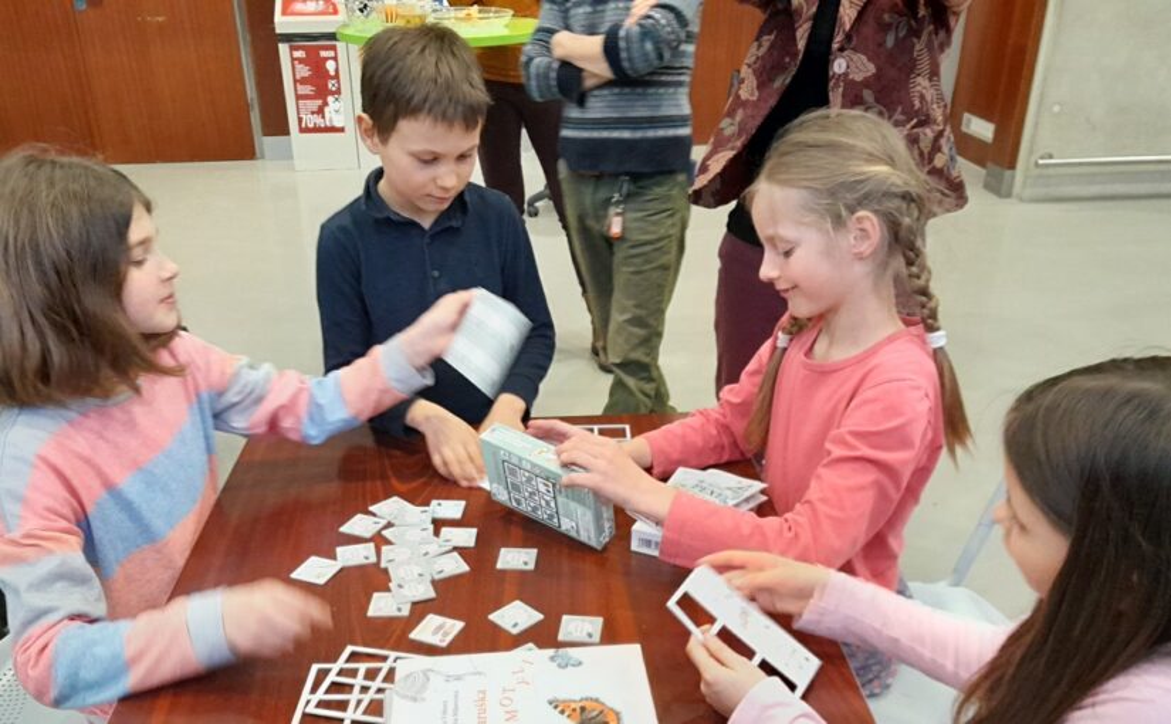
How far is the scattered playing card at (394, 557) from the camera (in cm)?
120.1
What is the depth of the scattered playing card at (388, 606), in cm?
111.1
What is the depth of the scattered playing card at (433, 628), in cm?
107.2
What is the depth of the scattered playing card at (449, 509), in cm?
130.1
